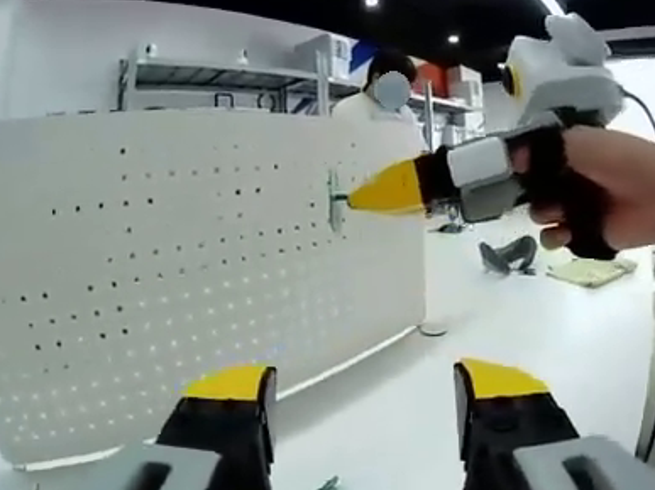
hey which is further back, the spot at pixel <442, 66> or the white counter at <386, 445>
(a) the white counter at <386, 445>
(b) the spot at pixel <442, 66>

b

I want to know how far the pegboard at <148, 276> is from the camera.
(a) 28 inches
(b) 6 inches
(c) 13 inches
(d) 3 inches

c

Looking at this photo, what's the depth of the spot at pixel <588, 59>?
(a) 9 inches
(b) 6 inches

b

